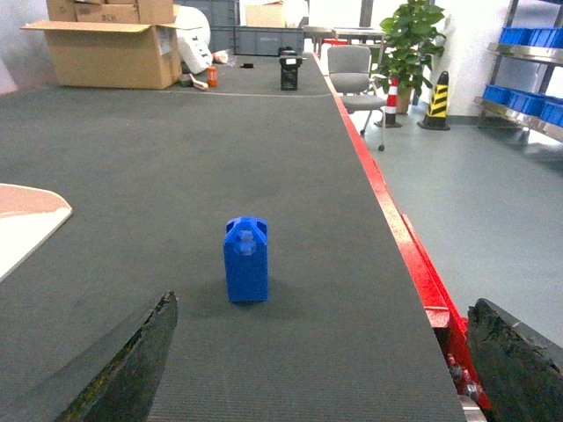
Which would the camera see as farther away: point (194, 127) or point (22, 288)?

Point (194, 127).

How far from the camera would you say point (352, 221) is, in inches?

About 23 in.

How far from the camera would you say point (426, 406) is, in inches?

About 12 in.

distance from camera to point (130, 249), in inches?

About 19 in.

